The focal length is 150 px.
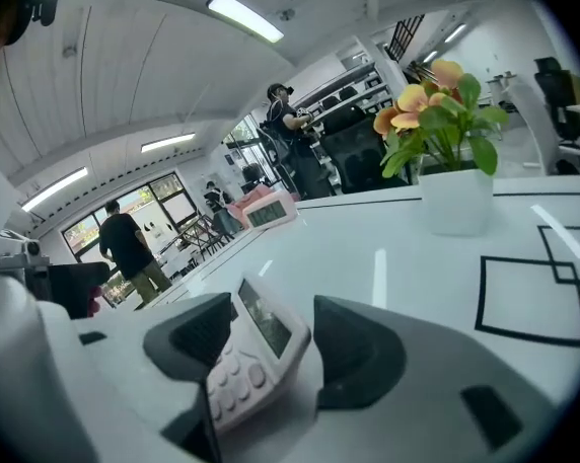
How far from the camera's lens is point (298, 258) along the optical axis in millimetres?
228

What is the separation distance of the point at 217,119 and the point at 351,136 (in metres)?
3.208

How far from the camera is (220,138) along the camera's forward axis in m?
3.643

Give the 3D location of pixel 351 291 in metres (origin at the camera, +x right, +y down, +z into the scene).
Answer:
(0.058, 0.056, 0.136)

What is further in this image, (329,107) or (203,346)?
(329,107)

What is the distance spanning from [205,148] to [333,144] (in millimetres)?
4458

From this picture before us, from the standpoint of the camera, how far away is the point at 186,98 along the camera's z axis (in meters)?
1.722

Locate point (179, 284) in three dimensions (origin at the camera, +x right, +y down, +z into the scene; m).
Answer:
(-0.313, 0.157, 0.369)

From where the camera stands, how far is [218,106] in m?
2.544

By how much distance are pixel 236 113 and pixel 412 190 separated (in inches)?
172.76

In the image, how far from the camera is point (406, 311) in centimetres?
9.3

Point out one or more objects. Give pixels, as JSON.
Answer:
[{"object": "calculator", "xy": [256, 354]}]

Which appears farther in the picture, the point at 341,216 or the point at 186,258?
the point at 186,258

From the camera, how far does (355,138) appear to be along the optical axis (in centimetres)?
107.0

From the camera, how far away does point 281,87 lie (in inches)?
45.36

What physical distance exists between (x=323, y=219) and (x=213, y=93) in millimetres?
3399

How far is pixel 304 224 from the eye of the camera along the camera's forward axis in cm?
32.4

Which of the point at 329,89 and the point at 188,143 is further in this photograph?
the point at 188,143
